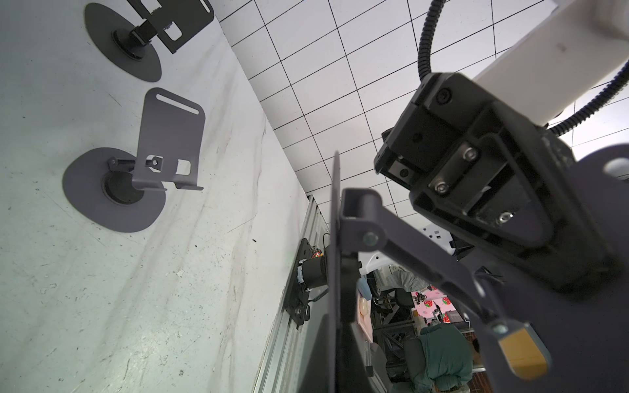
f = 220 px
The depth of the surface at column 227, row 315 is 30 centimetres.
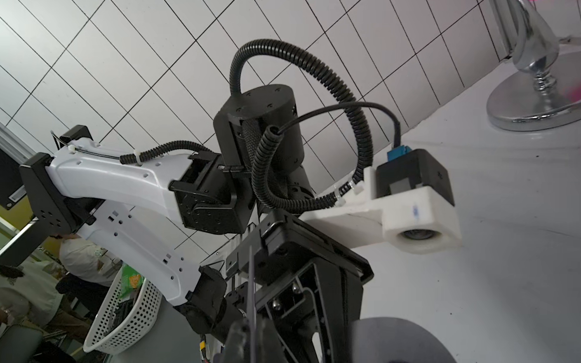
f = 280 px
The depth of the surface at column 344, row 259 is 21 centimetres.
